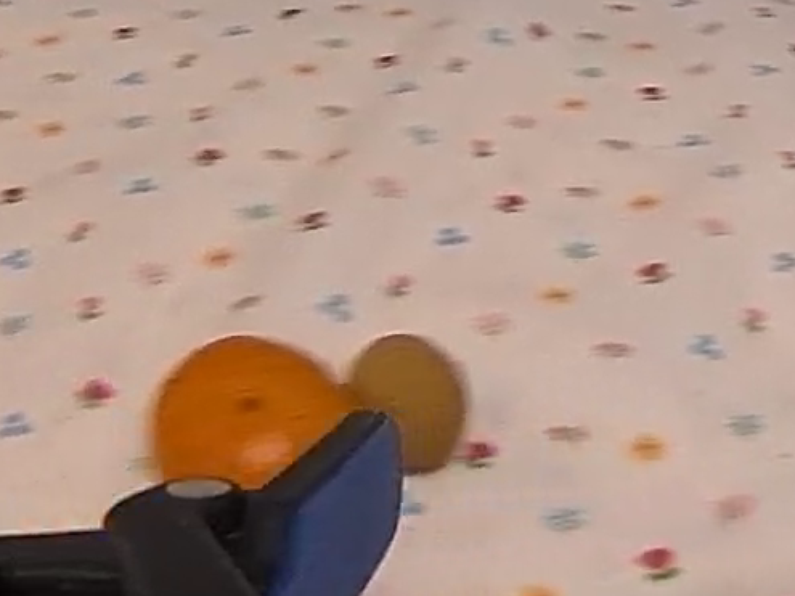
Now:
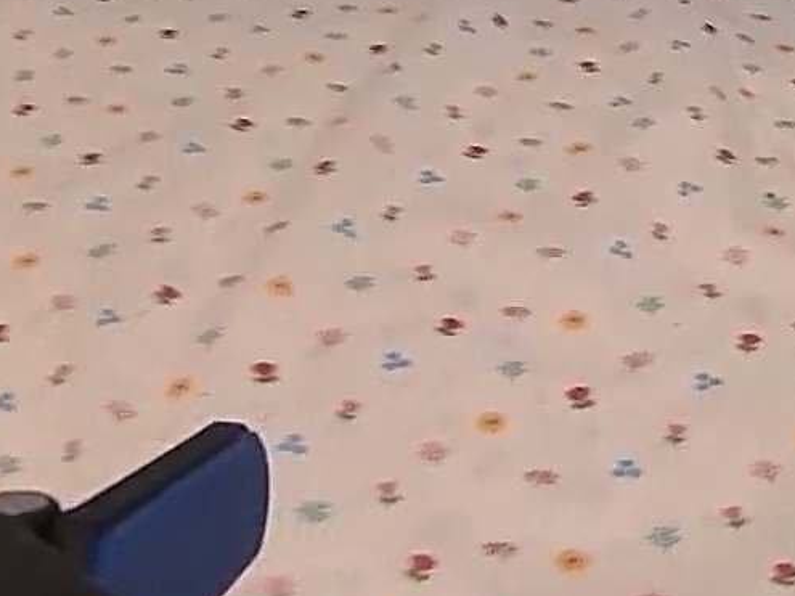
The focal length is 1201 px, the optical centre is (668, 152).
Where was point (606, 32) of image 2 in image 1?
[670, 50]
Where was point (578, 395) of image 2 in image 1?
[657, 561]
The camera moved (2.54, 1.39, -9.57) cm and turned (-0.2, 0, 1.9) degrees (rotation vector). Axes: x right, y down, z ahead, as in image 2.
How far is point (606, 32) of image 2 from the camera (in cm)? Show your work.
Match in image 1: (670, 50)
Lens distortion: small
With the camera's turn undone = (670, 50) rotated by (0.2, 0, -1.9) degrees = (667, 46)
Shift in x = 667 - 606 = 61 px
Pixels from centre = 667 - 668 = -1 px
Depth = (focal length · move right - pixels from centre · move ahead) / shift = (1201 · 2.54 - (-1) · (-9.57)) / 61 = (3050.54 - 9.57) / 61 = 3040.97 / 61 = 49.9 cm
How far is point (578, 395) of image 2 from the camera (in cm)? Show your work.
Match in image 1: (657, 561)
Lens distortion: too large to triangulate
Depth ≈ 32.8 cm
